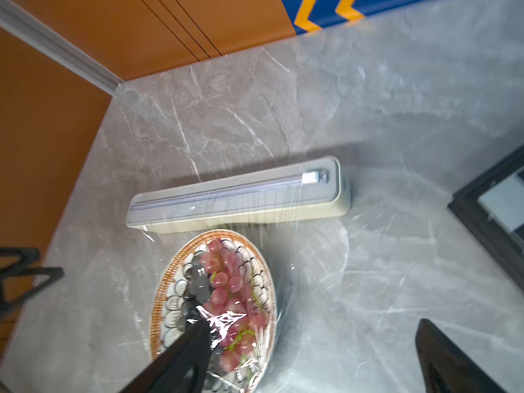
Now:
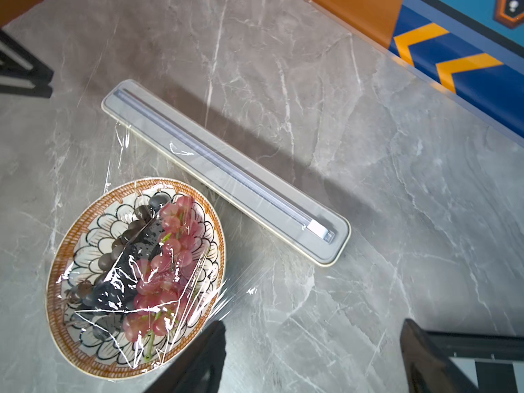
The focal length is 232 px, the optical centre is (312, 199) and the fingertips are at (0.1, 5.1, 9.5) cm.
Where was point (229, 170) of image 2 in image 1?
[226, 193]
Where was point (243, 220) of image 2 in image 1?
[264, 228]
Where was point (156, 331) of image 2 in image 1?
[244, 350]
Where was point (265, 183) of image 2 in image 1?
[254, 181]
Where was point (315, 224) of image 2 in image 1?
[306, 176]
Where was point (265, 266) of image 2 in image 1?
[302, 249]
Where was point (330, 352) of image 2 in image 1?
[395, 273]
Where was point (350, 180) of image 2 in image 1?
[325, 137]
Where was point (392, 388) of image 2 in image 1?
[470, 261]
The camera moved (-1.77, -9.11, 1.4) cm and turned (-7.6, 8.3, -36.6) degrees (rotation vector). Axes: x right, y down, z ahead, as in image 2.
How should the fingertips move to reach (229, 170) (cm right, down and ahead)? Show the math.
In image 1: (226, 193)
Lens distortion: small
Without the rotation = (226, 193) rotated by (7.6, -8.3, 36.6) degrees = (218, 96)
Parallax in y = 96 − 170 = -74 px
Pixels from centre = 96 − 199 = -103 px
Depth = (focal length × move down − pixels from centre × move ahead) ÷ parallax = (232 × (-9.11) − (-103) × 1.4) ÷ (-74) = (-2113.52 − (-144.2)) ÷ (-74) = -1969.32 ÷ (-74) = 26.6 cm
Right of the camera ≈ -9.4 cm
Down from the camera ≈ -3.1 cm
From the fingertips = (right, down, depth) − fingertips = (-9.4, -3.1, 26.6) − (0.1, 5.1, 9.5) = (-9.5, -8.2, 17.1) cm
Between the fingers? no
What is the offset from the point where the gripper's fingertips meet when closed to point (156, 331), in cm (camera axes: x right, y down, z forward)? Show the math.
In image 1: (244, 350)
Lens distortion: small
Without the rotation = (244, 350) rotated by (7.6, -8.3, 36.6) degrees = (142, 241)
Parallax in y = 241 − 331 = -90 px
Pixels from centre = 241 − 199 = 42 px
Depth = (focal length × move down − pixels from centre × move ahead) ÷ parallax = (232 × (-9.11) − 42 × 1.4) ÷ (-90) = (-2113.52 − 58.8) ÷ (-90) = -2172.32 ÷ (-90) = 24.1 cm
Right of the camera ≈ -16.2 cm
Down from the camera ≈ 12.8 cm
From the fingertips = (right, down, depth) − fingertips = (-16.2, 12.8, 24.1) − (0.1, 5.1, 9.5) = (-16.3, 7.7, 14.6) cm
Between the fingers? no
